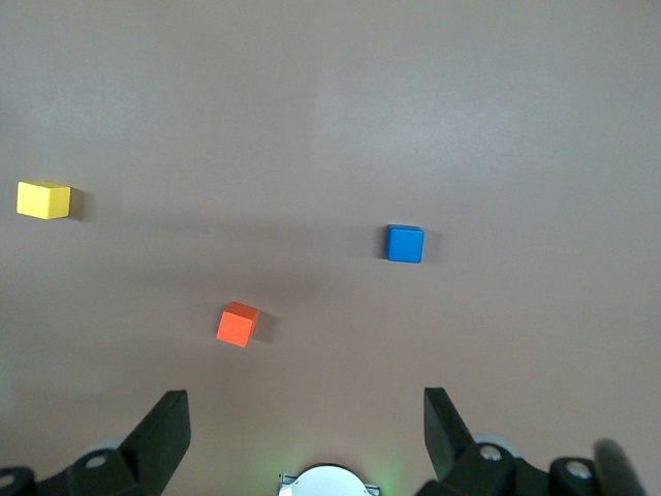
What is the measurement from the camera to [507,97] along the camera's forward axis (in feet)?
1.941

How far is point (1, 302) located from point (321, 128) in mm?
640

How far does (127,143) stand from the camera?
2.080 feet

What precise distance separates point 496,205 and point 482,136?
107 mm

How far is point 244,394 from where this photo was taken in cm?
71.1

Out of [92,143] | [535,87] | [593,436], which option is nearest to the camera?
[535,87]

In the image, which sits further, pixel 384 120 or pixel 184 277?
pixel 184 277

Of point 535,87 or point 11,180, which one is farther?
point 11,180

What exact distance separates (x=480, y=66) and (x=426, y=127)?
0.379 ft

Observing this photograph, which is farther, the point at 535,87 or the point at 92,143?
the point at 92,143

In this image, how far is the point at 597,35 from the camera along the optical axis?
568 mm

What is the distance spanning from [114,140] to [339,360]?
1.694ft

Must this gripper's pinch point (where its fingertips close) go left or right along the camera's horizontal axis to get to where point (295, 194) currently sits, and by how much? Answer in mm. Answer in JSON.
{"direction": "left", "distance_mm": 48}

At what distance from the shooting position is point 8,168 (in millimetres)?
652

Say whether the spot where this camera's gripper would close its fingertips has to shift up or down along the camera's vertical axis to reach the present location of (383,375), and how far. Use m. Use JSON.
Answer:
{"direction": "down", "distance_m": 0.158}

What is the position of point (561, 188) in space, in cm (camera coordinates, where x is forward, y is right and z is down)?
(61.3, 35.3, -9.4)

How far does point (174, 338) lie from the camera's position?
27.45 inches

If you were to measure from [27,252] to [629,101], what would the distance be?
3.253ft

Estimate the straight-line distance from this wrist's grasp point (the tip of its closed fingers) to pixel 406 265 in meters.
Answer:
0.504

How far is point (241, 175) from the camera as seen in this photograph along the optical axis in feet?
2.084

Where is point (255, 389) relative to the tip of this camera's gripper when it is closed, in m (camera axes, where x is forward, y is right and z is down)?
(0.544, -0.127, 0.188)

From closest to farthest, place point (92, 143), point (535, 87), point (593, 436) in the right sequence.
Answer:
point (535, 87), point (92, 143), point (593, 436)

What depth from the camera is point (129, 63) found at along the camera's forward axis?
610 millimetres

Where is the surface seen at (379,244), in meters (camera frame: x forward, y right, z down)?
(0.646, 0.075, -0.009)

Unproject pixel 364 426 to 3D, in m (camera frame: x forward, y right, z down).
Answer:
(0.711, 0.055, 0.315)

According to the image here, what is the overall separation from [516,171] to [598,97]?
153mm

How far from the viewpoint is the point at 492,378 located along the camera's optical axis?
68.0 centimetres
